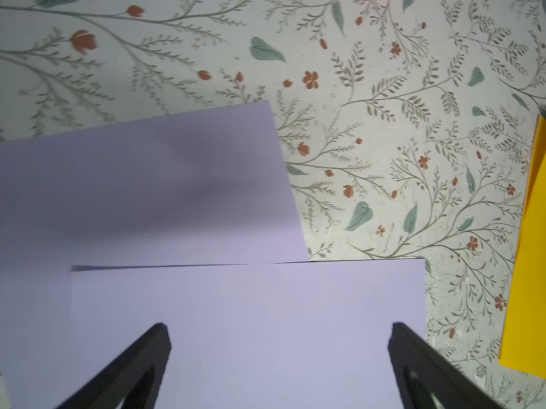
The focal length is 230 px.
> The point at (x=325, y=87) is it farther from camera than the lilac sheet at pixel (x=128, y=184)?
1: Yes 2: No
1
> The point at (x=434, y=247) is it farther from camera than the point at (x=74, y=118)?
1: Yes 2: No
1
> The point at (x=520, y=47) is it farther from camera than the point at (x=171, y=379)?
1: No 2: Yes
2
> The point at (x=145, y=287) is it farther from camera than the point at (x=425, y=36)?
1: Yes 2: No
2
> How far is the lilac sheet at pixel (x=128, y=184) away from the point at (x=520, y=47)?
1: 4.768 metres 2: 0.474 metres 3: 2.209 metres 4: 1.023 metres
2
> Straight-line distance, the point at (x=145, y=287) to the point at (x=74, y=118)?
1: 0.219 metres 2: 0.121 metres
2
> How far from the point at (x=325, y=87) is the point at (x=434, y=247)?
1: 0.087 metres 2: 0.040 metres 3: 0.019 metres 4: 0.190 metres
4
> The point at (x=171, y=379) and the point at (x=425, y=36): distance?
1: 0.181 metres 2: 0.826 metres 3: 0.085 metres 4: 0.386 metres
4
